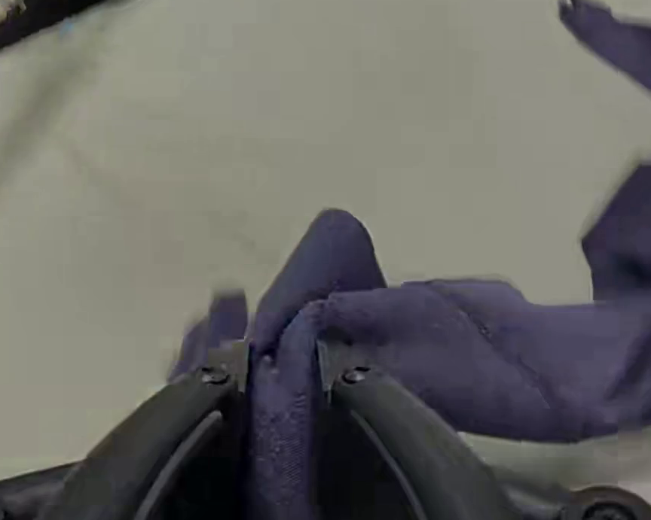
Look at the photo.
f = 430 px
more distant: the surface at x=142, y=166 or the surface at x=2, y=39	surface at x=2, y=39
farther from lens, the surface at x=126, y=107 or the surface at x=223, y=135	surface at x=126, y=107
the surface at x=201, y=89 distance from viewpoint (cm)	49
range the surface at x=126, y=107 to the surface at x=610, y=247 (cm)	56
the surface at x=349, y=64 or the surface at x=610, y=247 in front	surface at x=610, y=247
